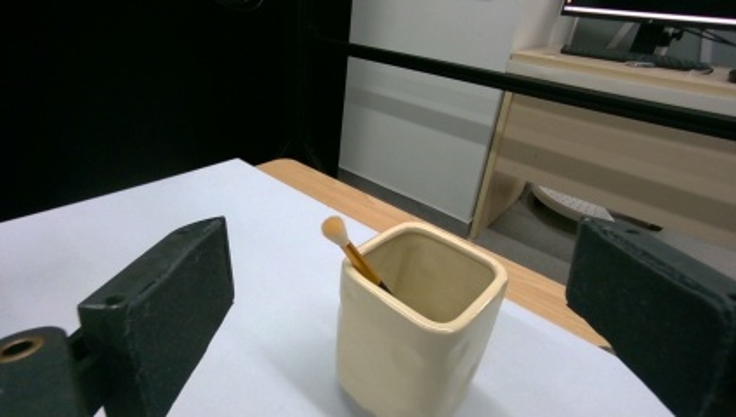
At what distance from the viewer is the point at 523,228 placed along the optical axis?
1.734 meters

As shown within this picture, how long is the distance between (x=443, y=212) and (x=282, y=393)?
4.682 feet

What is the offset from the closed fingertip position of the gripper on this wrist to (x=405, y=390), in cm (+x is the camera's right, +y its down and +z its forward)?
(1.2, 9.3, 9.4)

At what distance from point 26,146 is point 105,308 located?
4.435ft

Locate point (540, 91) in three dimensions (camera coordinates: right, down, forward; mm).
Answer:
(430, -289, 930)

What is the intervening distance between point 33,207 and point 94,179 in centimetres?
17.1

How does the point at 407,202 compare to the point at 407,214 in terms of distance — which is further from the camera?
the point at 407,202

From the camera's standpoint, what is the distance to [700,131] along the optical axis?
76.8cm

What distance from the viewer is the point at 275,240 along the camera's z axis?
1.368ft

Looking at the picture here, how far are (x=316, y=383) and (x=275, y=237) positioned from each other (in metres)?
0.191

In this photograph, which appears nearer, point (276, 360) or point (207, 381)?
point (207, 381)

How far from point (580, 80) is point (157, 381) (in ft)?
4.347

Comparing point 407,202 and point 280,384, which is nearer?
point 280,384

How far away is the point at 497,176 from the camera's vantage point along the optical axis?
1.512 m

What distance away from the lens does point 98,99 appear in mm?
1124

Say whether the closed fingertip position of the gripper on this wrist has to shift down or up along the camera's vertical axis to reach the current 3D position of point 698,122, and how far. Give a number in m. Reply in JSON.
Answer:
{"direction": "up", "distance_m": 0.181}

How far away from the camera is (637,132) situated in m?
1.102

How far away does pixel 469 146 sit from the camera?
144.6 centimetres

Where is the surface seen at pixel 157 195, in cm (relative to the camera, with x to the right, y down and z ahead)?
(-26.9, -1.6, 48.0)

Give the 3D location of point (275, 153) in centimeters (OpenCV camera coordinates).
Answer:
(-40.7, -23.9, 166.6)

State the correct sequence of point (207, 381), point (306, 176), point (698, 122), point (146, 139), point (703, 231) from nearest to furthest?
point (207, 381) < point (306, 176) < point (698, 122) < point (703, 231) < point (146, 139)

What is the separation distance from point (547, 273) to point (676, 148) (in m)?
0.600

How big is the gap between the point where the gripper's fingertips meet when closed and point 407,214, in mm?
428

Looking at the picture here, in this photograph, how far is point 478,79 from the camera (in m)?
1.011

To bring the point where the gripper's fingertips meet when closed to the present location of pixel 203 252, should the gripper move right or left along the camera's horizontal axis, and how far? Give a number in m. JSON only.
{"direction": "left", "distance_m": 0.043}

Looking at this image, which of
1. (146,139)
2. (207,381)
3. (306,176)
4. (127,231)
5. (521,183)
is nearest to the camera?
(207,381)

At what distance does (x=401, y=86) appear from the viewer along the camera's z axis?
1547 mm
